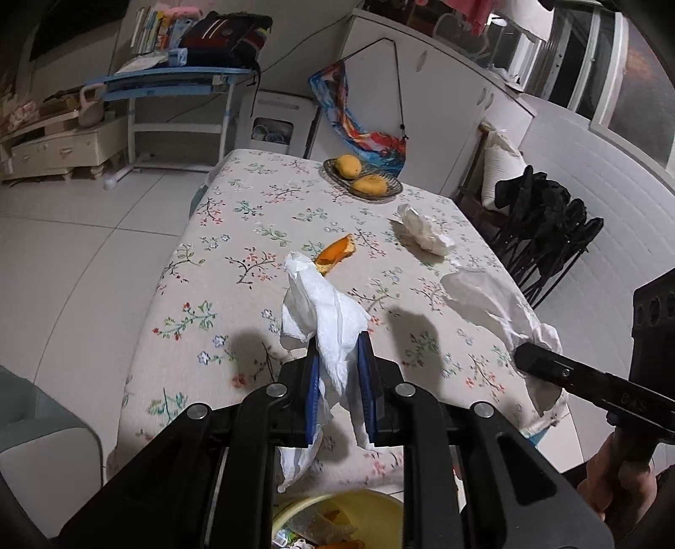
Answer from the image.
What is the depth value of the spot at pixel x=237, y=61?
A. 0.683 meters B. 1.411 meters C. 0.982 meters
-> A.
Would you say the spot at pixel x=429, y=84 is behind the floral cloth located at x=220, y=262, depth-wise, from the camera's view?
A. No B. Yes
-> B.
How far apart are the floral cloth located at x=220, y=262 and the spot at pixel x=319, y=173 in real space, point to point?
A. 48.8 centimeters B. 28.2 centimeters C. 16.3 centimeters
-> B.
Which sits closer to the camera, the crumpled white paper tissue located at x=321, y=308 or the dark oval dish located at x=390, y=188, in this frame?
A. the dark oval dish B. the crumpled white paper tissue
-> B.
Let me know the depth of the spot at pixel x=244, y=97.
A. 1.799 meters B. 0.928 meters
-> B.
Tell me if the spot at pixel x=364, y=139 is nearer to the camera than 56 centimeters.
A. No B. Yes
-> A.
